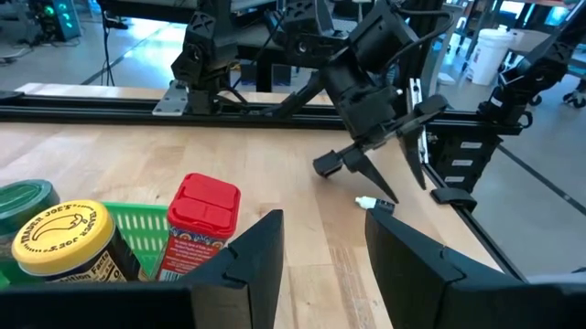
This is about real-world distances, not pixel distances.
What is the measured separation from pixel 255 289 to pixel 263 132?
47.1 cm

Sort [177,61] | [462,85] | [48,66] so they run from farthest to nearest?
[462,85] → [48,66] → [177,61]

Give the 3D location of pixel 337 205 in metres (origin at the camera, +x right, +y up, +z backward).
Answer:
(0.054, -0.048, -0.379)

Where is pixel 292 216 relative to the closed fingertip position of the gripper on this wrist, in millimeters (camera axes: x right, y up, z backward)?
(-14, -39, -247)

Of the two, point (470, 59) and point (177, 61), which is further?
point (470, 59)

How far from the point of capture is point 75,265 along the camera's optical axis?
165 millimetres

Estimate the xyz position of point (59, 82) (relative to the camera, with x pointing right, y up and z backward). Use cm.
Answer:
(-213.6, 77.2, -265.7)

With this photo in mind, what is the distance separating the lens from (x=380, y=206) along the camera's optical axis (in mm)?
371

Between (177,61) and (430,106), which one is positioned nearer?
(430,106)

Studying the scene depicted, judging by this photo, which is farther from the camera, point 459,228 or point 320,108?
point 320,108

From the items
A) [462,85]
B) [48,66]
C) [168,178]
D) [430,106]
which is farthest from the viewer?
[462,85]

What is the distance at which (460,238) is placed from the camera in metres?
0.35

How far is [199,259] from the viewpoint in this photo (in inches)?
8.13

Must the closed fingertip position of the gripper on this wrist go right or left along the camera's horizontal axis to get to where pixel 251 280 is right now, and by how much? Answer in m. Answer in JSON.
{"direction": "left", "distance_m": 0.019}

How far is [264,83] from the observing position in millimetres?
1368

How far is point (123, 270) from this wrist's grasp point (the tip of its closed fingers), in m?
0.16

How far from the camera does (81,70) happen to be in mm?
2969

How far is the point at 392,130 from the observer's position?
361mm

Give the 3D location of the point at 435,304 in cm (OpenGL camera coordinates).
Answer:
(3.0, -2.9, -6.2)

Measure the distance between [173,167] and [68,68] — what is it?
349.3cm

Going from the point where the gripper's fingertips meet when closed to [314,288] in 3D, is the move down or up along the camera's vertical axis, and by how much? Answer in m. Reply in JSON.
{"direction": "down", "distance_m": 0.095}

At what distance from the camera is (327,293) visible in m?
0.27

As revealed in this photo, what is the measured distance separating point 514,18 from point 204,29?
4.44 meters

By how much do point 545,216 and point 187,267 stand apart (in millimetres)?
2088

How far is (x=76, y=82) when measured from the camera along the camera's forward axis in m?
2.69

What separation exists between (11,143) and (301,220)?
17.55 inches

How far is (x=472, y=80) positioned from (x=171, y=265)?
417.2 cm
